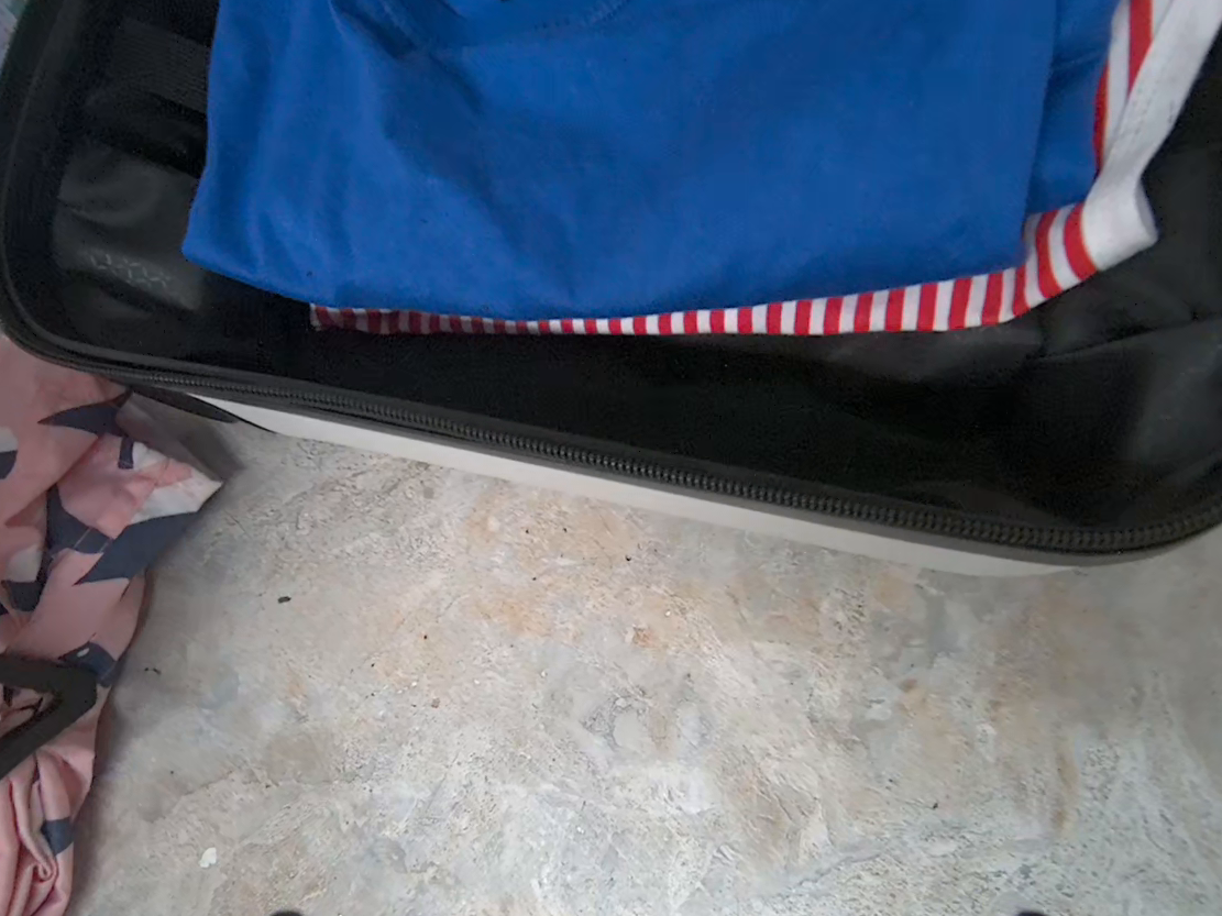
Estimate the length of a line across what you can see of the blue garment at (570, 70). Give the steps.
Physical size ≈ 28.7 cm
Edges: (210, 70), (1100, 70)
Size in pixels = 1100 − 210 = 890 px
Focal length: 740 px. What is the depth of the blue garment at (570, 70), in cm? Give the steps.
Depth = focal length × physical size ÷ size in pixels = 740 × 28.7 ÷ 890 = 23.9 cm
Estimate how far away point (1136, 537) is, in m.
0.15
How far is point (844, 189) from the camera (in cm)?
20.1
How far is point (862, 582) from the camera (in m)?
0.26
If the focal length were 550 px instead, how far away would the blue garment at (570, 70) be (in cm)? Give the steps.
Depth = focal length × physical size ÷ size in pixels = 550 × 28.7 ÷ 890 = 17.7 cm
